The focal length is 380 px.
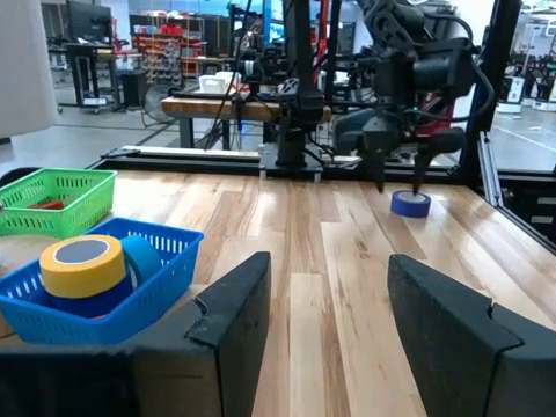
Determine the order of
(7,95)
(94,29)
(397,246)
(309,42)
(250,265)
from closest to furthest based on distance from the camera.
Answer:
(250,265)
(7,95)
(397,246)
(309,42)
(94,29)

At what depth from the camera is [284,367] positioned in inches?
11.69

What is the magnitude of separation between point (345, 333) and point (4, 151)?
355.7 cm

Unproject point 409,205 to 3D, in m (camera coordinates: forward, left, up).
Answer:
(0.602, -0.215, 0.005)

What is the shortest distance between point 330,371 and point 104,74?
4856 millimetres

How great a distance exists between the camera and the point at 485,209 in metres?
0.649

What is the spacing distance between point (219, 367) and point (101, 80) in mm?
5006

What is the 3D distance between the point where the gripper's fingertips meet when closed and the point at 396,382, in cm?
22.3

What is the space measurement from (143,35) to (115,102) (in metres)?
0.836

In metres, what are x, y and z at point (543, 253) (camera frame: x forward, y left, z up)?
(0.498, -0.370, -0.062)

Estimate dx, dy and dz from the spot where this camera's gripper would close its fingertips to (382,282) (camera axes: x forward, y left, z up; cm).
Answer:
(31.1, -10.3, -6.3)

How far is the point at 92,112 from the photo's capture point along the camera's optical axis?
4395 mm

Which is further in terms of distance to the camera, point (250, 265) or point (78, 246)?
point (78, 246)

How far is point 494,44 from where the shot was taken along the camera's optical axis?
2.261 ft

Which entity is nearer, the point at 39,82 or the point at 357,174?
the point at 39,82

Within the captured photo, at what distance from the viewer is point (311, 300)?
38.0 cm

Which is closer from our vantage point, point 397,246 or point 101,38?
point 397,246

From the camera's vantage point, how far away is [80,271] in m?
0.302

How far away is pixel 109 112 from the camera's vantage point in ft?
13.696

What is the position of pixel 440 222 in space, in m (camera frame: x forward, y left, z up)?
(0.585, -0.260, -0.023)

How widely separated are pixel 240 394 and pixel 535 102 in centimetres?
501.3

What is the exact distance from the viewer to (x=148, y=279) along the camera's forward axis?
354mm

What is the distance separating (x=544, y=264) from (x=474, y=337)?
51.6 cm

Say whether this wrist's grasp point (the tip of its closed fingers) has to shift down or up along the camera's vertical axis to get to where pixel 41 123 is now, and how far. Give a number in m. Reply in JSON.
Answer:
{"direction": "up", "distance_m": 0.093}

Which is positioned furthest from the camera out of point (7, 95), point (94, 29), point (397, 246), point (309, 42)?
point (94, 29)

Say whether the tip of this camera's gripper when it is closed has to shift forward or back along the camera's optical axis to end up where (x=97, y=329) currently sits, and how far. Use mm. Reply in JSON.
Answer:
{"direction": "forward", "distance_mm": 173}

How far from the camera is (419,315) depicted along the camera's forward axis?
0.269 feet
